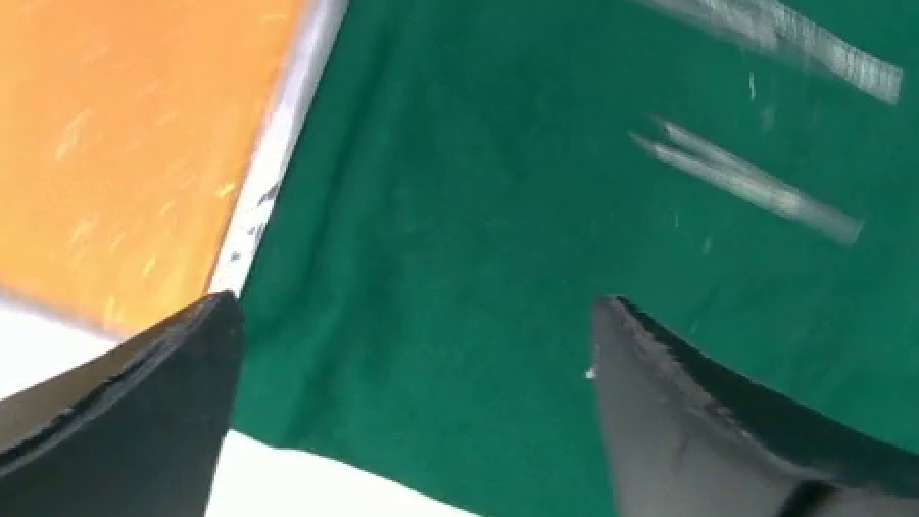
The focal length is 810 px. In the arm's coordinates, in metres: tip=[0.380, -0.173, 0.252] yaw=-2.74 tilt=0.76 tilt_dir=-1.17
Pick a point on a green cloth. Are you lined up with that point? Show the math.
Green cloth: at (470, 195)
Where the gripper would land, going straight down: (440, 198)
Gap right in the picture: about 0.014 m
Gap up in the picture: about 0.002 m
Picture right, in the arm's axes = (cos(yaw), sin(yaw)) = (cos(-2.74), sin(-2.74)) = (-0.920, -0.391)
Picture up, in the arm's axes = (-sin(yaw), cos(yaw)) = (0.391, -0.920)
Move = gap right * picture right + gap up * picture up = 0.014 * (-0.920, -0.391) + 0.002 * (0.391, -0.920) = (-0.012, -0.007) m
Goal = tip + move = (0.380, -0.173) + (-0.012, -0.007) = (0.368, -0.180) m
Distance to move = sqrt((-0.012)^2 + (-0.007)^2) = 0.014 m
Lined up (within 0.02 m)? 0.014 < 0.02, so yes
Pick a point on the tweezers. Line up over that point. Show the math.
Tweezers: at (691, 154)
Where the gripper would land, going straight down: (440, 198)
Gap right in the picture: about 0.118 m
Gap up in the picture: about 0.022 m
Picture right, in the arm's axes = (cos(yaw), sin(yaw)) = (cos(-2.74), sin(-2.74)) = (-0.920, -0.391)
Picture up, in the arm's axes = (-sin(yaw), cos(yaw)) = (0.391, -0.920)
Move = gap right * picture right + gap up * picture up = 0.118 * (-0.920, -0.391) + 0.022 * (0.391, -0.920) = (-0.100, -0.066) m
Goal = tip + move = (0.380, -0.173) + (-0.100, -0.066) = (0.280, -0.239) m
Distance to move = sqrt((-0.100)^2 + (-0.066)^2) = 0.120 m
Lined up before the move (within 0.02 m)? 0.120 >= 0.02, so no
